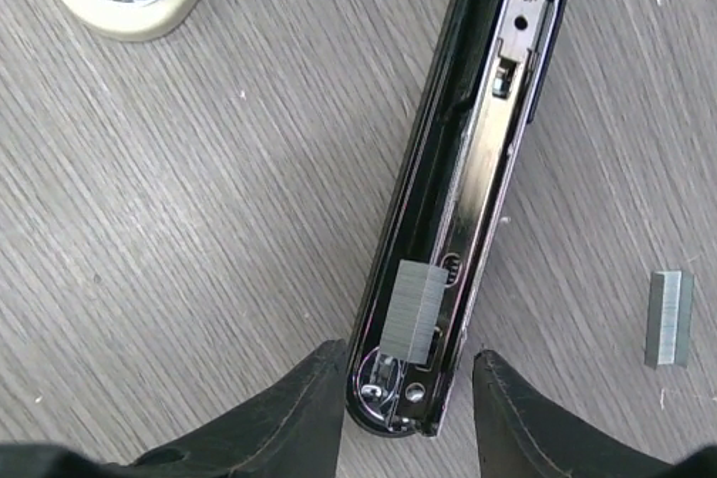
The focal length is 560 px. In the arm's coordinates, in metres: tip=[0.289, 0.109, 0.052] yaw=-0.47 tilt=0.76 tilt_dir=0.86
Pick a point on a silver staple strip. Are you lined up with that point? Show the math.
Silver staple strip: at (417, 298)
Where the gripper would land if it went straight down: (400, 350)
Offset right in the picture ≈ 0.005 m
Offset up in the picture ≈ 0.015 m
Picture right, in the arm's axes = (cos(yaw), sin(yaw)) = (cos(-0.47), sin(-0.47)) = (0.892, -0.453)
Picture up, in the arm's axes = (-sin(yaw), cos(yaw)) = (0.453, 0.892)
Move = offset right · picture right + offset up · picture up = 0.005 · (0.892, -0.453) + 0.015 · (0.453, 0.892) = (0.011, 0.011) m
New position = tip + move = (0.289, 0.109) + (0.011, 0.011) = (0.300, 0.120) m
Length of the move = √(0.011² + 0.011²) = 0.016 m
Lined up (within 0.02 m)? 0.016 < 0.02, so yes
